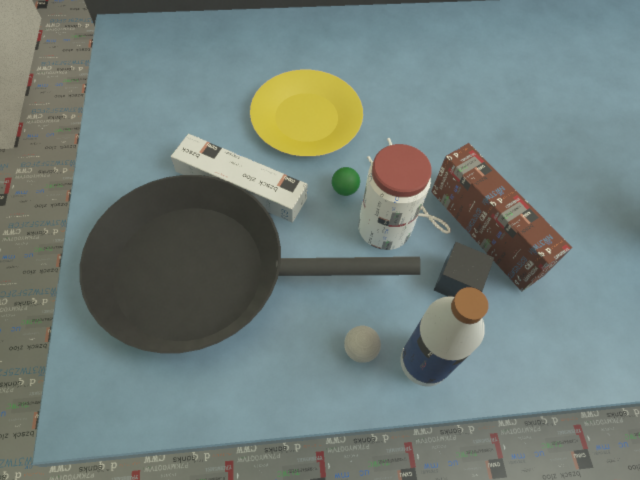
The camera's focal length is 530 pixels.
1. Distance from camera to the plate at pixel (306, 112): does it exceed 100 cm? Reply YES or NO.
NO
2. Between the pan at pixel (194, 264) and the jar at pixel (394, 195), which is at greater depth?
The pan
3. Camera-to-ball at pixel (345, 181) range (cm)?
70.7 cm
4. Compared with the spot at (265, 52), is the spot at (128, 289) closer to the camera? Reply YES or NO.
YES
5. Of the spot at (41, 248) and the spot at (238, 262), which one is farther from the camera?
The spot at (41, 248)
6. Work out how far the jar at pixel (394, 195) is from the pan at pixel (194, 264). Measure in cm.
27.3 cm
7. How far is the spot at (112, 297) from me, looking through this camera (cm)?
64.6 cm
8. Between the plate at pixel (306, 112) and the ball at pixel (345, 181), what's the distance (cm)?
16.1 cm
